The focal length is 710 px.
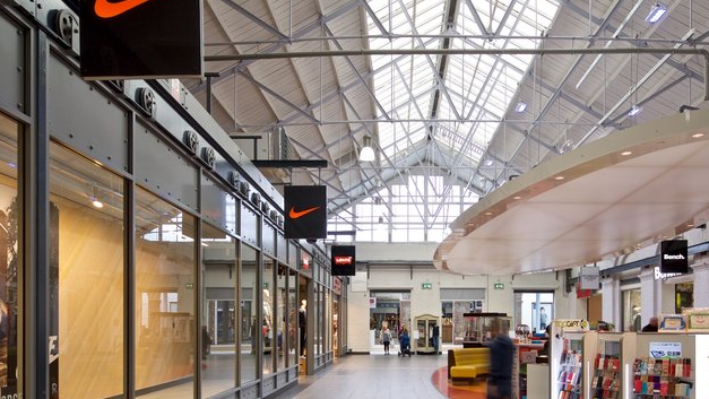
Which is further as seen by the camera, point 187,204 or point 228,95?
point 228,95

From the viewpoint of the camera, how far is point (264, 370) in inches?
499

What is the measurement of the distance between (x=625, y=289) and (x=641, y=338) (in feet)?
66.8

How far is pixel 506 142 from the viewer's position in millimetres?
29081

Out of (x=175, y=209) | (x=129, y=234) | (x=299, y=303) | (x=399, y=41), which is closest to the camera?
(x=129, y=234)

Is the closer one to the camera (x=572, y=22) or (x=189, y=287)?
(x=189, y=287)

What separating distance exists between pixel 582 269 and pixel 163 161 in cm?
2319

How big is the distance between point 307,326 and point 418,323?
13.9m

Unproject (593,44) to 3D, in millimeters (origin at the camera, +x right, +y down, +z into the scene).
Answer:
(5582, -3620, 16306)

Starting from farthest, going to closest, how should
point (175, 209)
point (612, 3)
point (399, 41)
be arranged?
point (399, 41) → point (612, 3) → point (175, 209)

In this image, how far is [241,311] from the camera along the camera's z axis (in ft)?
35.5

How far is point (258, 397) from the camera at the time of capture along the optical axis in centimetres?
1202

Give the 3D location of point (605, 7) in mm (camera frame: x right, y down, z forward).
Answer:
(5618, -4298, 15594)

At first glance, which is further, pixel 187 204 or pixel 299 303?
pixel 299 303

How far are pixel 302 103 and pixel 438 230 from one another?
14.6 metres

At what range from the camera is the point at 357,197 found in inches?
1360

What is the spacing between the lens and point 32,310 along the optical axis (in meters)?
4.71

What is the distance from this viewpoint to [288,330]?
51.7 feet

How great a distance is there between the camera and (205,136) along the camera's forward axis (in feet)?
29.9

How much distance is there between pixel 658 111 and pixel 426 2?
22.7 feet

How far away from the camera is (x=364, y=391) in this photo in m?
15.0

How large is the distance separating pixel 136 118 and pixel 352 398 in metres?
8.52

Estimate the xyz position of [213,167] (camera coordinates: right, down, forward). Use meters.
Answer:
(-1.82, -0.41, 9.35)
